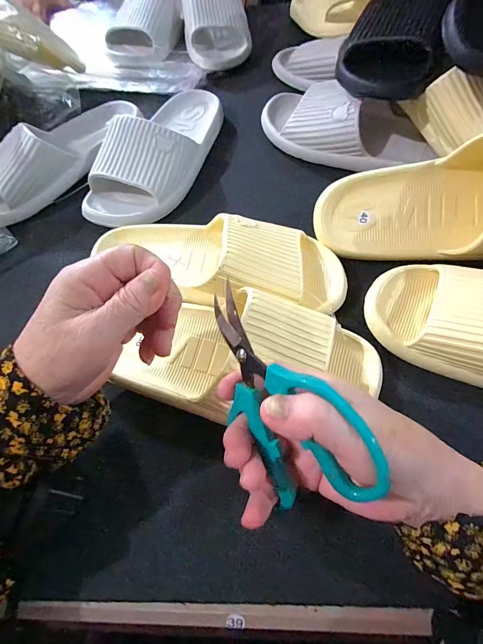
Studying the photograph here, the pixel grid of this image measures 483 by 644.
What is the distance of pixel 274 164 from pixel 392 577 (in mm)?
441

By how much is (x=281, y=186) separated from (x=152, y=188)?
164 millimetres

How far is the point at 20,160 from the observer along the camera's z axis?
38.2cm

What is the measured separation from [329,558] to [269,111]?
51.4 centimetres

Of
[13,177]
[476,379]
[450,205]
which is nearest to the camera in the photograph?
[476,379]

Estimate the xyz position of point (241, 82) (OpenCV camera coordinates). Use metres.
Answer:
(0.000, -0.393, 0.540)

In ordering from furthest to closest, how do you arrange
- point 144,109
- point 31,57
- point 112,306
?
point 144,109, point 31,57, point 112,306

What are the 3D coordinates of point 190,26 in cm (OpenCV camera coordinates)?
(-8.0, -47.0, 52.4)

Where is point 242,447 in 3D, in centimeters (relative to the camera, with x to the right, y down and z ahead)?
(0.0, 7.7, 20.2)

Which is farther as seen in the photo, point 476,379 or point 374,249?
point 374,249

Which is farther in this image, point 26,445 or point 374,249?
point 374,249

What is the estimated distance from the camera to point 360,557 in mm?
232

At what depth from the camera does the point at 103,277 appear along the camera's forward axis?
194mm

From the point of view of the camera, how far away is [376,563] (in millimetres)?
228

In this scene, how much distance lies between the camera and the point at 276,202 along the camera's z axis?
0.423 meters

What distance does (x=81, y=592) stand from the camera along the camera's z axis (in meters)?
0.231

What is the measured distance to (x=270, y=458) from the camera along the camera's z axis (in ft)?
0.677

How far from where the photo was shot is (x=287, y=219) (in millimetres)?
415

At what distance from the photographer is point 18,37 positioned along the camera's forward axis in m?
0.410

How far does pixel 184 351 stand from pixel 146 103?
469mm

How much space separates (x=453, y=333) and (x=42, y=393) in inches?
11.24

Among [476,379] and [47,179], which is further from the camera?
[47,179]

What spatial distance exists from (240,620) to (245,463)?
12.0 centimetres
